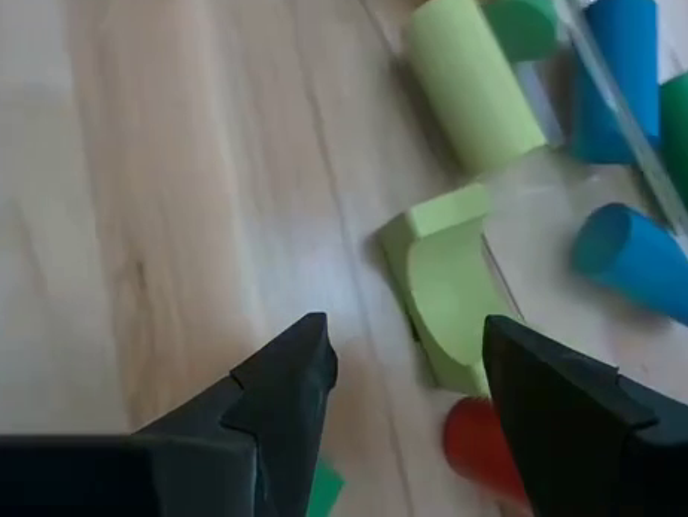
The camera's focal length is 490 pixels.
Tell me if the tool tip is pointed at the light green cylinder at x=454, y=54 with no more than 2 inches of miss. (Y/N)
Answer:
N
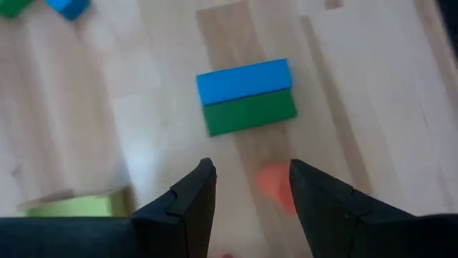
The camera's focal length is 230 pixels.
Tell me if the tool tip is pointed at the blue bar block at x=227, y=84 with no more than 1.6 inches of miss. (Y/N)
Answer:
Y
